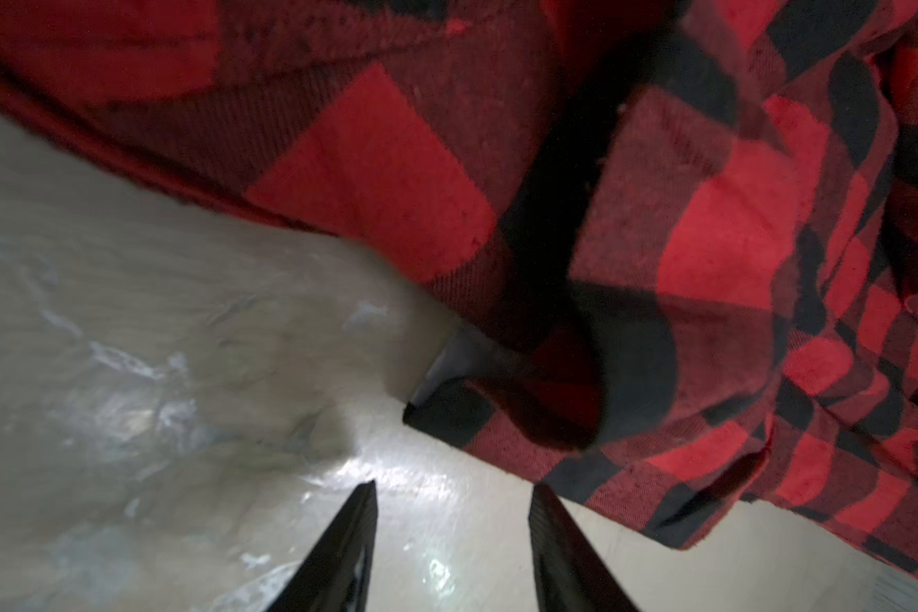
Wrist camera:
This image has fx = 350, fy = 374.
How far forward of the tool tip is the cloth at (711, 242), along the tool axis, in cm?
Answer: 1.9 centimeters more.
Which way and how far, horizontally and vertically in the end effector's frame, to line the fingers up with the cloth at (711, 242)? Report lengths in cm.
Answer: Go 6.3 centimeters right and 6.2 centimeters up.
